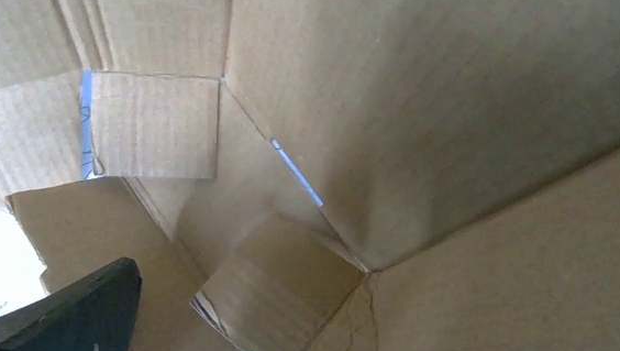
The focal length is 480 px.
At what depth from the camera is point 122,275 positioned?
12.7 cm

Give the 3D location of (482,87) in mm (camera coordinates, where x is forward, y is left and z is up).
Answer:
(91, -31, 16)

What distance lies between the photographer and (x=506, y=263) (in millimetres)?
89

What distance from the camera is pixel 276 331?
0.134m

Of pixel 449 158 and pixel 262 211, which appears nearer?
pixel 449 158

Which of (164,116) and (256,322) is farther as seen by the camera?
(164,116)

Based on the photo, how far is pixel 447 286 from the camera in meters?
0.112

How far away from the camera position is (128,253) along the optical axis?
15.4cm

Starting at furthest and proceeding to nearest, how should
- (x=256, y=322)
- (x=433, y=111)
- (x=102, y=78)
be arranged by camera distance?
(x=102, y=78) > (x=256, y=322) > (x=433, y=111)

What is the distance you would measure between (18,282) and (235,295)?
112 mm

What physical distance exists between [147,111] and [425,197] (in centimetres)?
10.1

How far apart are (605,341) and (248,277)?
10.0 centimetres

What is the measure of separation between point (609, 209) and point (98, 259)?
13.4cm

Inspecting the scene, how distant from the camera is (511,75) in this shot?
85 mm

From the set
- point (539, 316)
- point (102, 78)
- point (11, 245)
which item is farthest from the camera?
point (11, 245)

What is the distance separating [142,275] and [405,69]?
10.4 centimetres

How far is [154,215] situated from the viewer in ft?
0.575

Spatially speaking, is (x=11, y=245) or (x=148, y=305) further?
(x=11, y=245)

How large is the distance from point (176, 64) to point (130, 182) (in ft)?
0.164

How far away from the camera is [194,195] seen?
176 millimetres

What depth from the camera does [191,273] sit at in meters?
0.164

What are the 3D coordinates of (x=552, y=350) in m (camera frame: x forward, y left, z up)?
(0.071, -0.035, -0.026)

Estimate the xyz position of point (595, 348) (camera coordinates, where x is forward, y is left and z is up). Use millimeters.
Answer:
(63, -37, -22)
